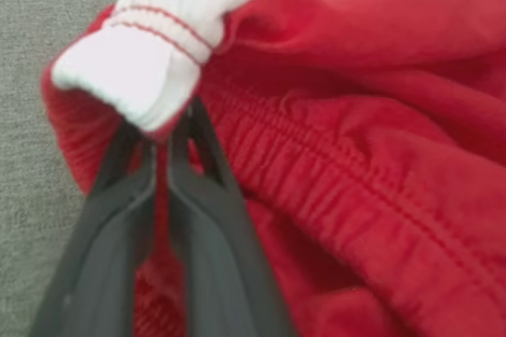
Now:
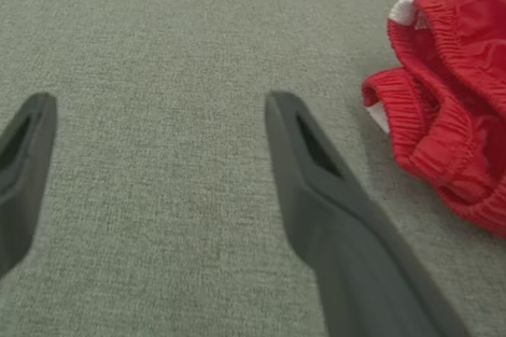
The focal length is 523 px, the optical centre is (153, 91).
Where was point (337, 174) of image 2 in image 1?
on the gripper
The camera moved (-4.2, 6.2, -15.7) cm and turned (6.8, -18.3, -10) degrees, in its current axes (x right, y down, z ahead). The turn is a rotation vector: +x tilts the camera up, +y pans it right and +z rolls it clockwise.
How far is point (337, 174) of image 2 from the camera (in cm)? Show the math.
In image 1: it moves with the camera, so can't triangulate
Estimated depth ≈ 8.6 cm
